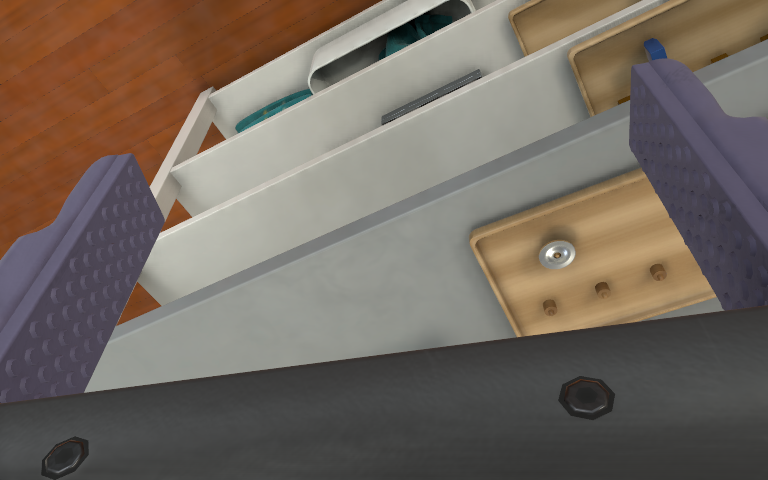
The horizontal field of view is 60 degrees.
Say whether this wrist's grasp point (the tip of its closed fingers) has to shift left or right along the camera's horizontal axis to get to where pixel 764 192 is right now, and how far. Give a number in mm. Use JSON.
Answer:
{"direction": "right", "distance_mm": 56}

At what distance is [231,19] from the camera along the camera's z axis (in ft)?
3.974

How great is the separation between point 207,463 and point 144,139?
4.606 feet

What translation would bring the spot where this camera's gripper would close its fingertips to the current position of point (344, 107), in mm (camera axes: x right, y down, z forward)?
(-56, -173, 815)

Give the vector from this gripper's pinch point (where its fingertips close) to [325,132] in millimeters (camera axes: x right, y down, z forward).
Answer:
(-86, -140, 840)

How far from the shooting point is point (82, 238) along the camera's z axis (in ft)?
0.417

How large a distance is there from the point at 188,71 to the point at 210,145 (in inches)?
6.37

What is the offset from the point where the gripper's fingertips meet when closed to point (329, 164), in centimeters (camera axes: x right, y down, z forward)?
(-6.4, -6.9, 63.6)

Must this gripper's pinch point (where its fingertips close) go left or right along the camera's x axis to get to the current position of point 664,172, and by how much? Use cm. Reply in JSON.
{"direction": "right", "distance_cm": 5.4}

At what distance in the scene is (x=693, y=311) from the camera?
634 millimetres

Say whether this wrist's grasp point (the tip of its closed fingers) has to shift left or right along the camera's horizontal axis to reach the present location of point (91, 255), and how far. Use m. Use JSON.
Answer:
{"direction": "left", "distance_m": 0.055}

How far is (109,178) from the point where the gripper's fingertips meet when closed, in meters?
0.059

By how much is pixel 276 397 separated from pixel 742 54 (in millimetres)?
538

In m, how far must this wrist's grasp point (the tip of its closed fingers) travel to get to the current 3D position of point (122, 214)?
0.058

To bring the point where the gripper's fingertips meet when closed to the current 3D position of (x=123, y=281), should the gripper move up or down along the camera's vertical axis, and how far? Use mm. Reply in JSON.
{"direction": "down", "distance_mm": 30}

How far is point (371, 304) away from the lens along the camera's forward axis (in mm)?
632

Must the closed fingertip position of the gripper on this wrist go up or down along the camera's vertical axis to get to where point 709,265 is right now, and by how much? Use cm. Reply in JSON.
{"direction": "down", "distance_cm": 2.5}

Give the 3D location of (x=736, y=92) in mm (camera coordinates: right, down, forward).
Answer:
(265, -111, 498)

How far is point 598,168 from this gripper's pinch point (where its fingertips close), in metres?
0.428

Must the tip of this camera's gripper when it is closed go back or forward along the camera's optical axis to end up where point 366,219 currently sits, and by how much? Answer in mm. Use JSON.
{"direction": "forward", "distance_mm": 442}
